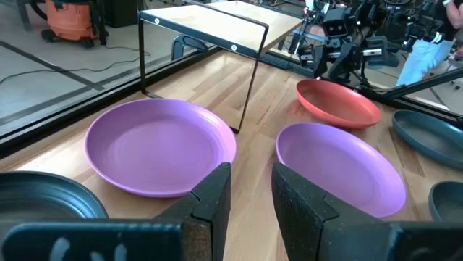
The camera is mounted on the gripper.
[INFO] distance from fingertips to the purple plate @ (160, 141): 26.4 centimeters.
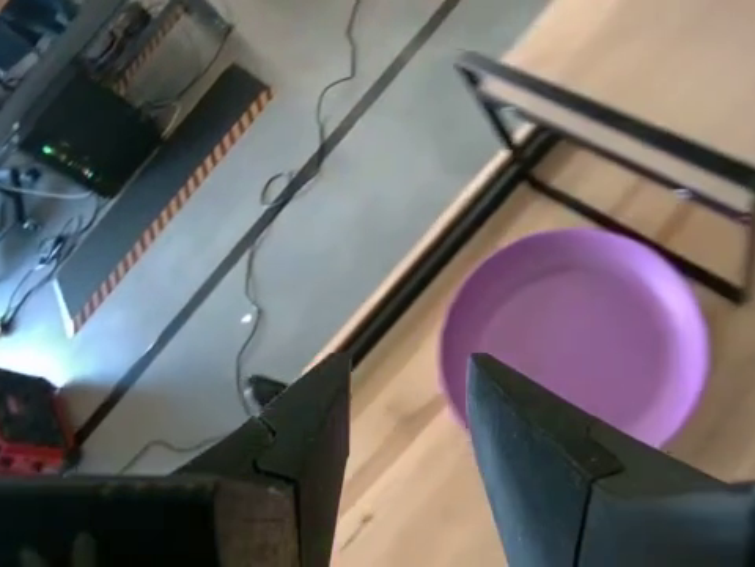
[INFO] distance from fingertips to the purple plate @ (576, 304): 34.8 centimeters.
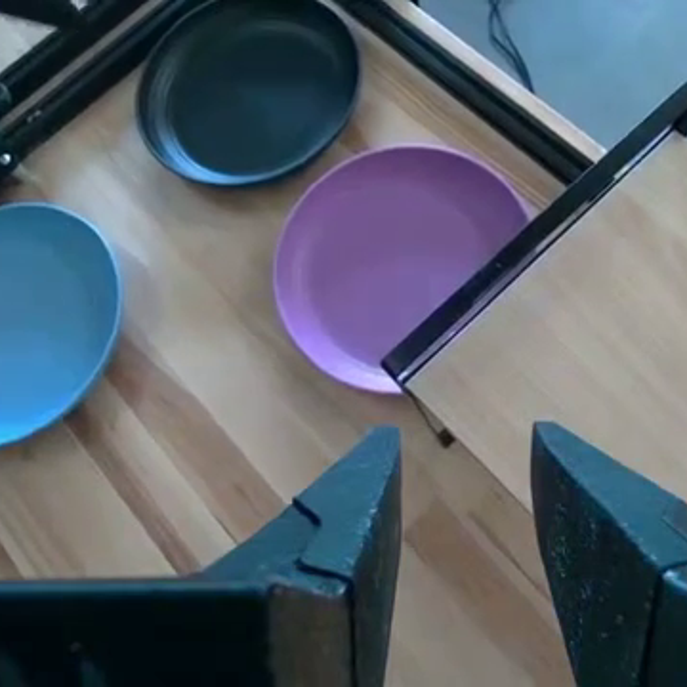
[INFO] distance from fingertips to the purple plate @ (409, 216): 40.3 centimeters.
